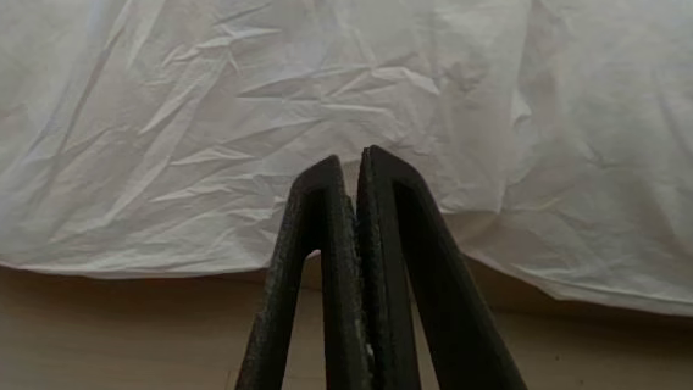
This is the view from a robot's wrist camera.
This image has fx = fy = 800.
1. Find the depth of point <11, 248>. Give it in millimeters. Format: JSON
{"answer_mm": 690}
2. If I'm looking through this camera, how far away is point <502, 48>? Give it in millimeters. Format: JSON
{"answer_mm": 587}
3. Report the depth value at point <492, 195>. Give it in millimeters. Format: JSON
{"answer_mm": 662}
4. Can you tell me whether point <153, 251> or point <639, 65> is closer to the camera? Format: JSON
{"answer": "point <639, 65>"}
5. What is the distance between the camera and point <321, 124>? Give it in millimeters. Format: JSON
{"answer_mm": 620}
